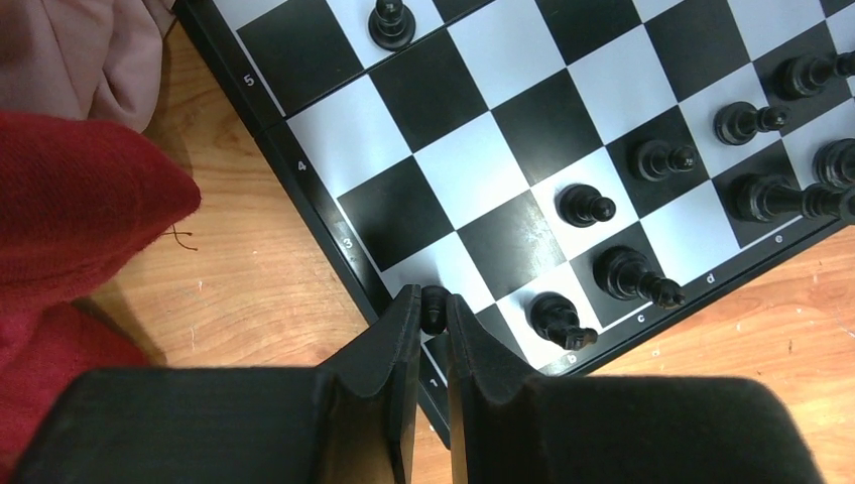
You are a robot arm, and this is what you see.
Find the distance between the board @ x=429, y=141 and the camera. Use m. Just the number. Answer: 0.155
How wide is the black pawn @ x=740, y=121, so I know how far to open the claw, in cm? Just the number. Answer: 1.2
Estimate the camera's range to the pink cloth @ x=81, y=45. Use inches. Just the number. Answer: 4.5
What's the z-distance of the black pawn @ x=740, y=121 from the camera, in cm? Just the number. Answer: 15.4
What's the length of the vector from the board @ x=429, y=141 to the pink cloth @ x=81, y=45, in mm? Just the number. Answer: 102
